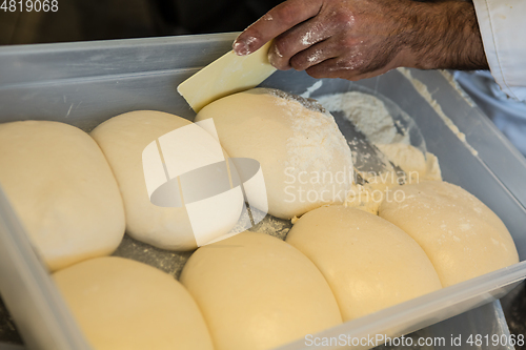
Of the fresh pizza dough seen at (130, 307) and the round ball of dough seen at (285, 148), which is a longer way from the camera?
the round ball of dough

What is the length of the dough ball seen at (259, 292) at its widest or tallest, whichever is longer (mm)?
124 millimetres

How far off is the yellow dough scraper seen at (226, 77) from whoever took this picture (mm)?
452 millimetres

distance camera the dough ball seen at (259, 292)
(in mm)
352 millimetres

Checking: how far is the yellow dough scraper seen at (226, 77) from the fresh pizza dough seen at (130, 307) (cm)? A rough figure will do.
23 centimetres

